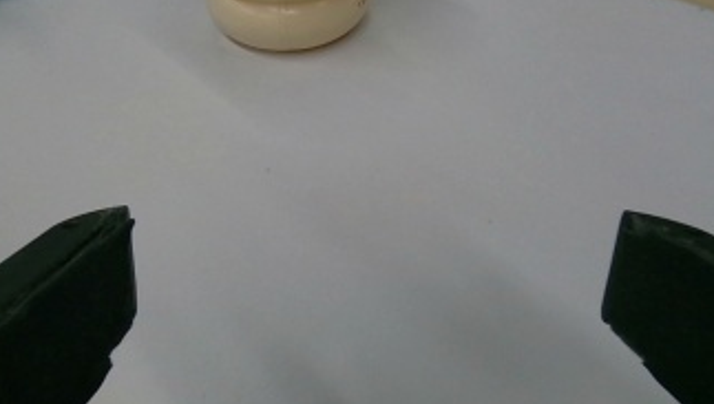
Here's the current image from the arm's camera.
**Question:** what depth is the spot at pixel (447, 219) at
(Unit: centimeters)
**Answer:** Its depth is about 21.4 cm.

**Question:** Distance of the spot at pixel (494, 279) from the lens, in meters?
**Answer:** It's roughly 0.196 m from the lens.

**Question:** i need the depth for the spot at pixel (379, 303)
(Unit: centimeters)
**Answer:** Depth: 18.8 cm.

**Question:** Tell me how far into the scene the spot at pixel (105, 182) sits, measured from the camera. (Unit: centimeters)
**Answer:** Roughly 22.1 cm from the viewpoint.

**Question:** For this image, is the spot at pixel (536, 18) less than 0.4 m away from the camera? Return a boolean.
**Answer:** True

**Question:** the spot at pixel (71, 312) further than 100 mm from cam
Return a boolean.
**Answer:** False

